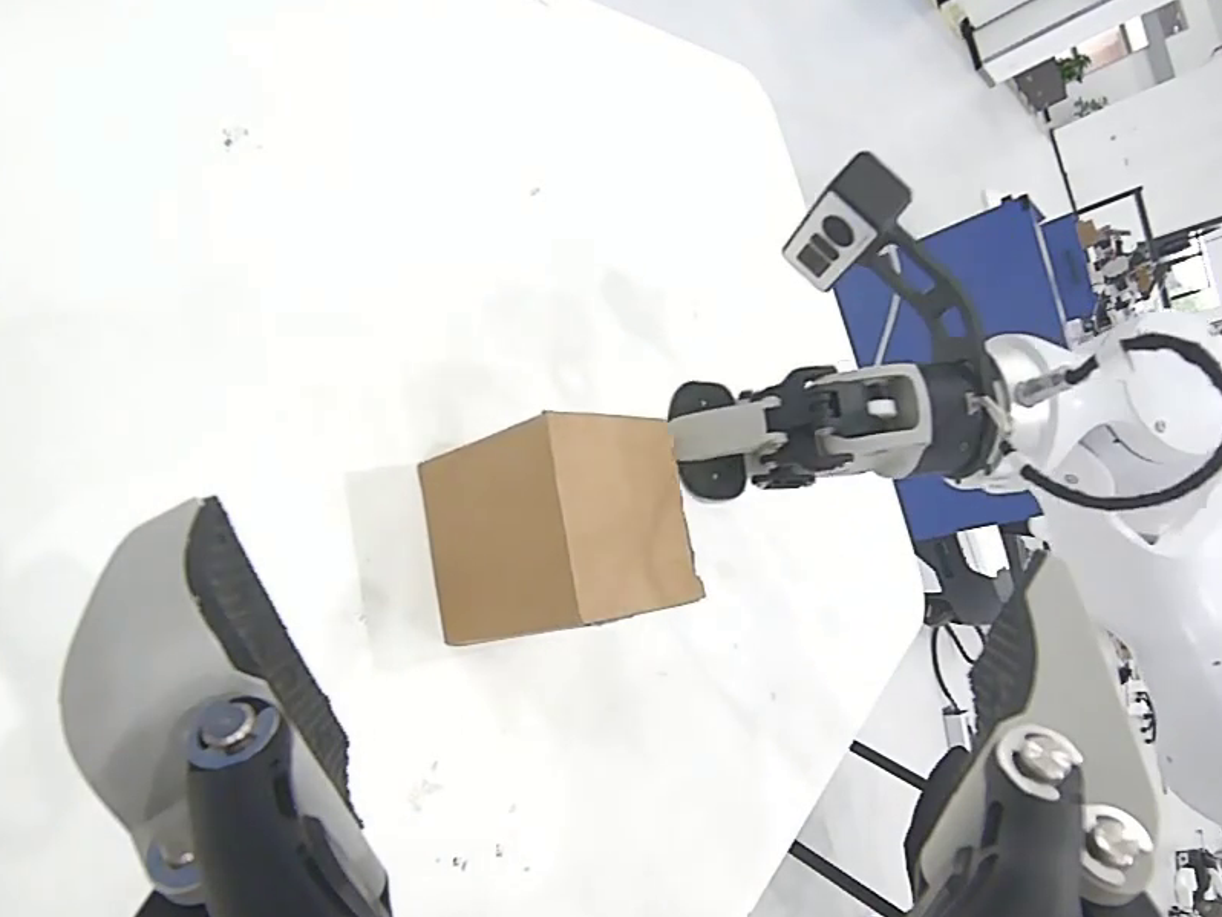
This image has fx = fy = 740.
the depth at the brown cardboard carton at x=555, y=522? Tell me briefly.
Approximately 269 millimetres.

More than 44 millimetres wide: is that true of the brown cardboard carton at x=555, y=522? (Y/N)
Y

